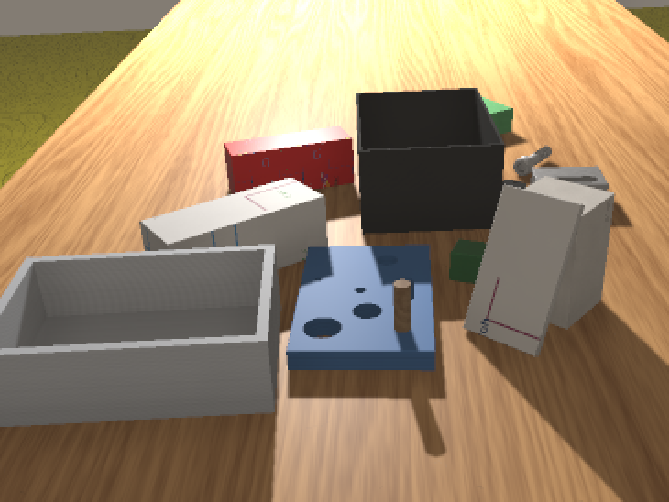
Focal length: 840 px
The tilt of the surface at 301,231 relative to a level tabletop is 90 degrees.
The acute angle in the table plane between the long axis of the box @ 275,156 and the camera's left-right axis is 17 degrees.
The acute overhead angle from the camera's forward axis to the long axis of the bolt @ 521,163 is 41 degrees.
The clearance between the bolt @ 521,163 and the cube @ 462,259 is 20 centimeters.
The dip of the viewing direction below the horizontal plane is 27 degrees.
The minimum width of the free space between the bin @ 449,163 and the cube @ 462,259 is 7 centimeters.
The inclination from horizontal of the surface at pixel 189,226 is 1 degree.
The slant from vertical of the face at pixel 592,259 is 0 degrees.
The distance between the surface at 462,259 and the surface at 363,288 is 8 centimeters.
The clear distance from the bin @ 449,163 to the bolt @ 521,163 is 3 centimeters.
